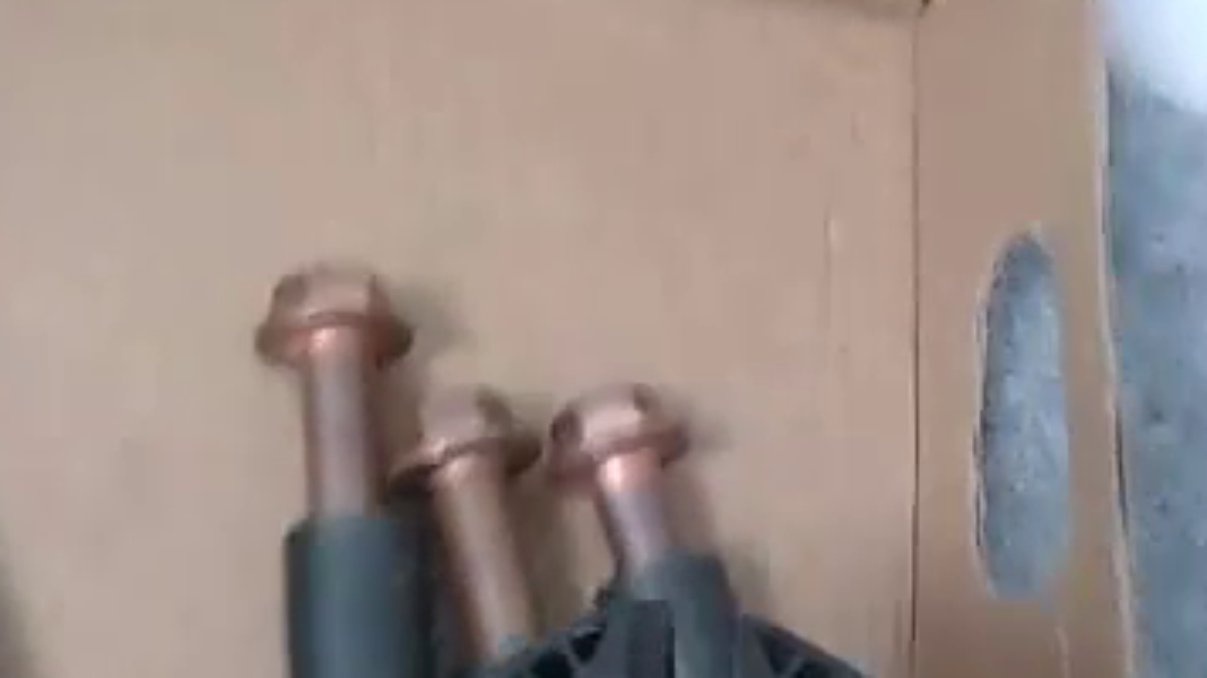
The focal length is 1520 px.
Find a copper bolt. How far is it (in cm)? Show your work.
Pixel: (330, 330)
Opposite edges: (309, 266), (379, 479)
Size in the image = sqrt((379 - 309)**2 + (479 - 266)**2) = 224 px
Actual size ~ 3.0 cm
Distance from the camera = focal length * actual size / size in the image = 1520 * 3.0 / 224 = 20.4 cm
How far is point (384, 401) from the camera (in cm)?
21.0
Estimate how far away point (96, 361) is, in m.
0.206
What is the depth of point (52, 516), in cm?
19.7
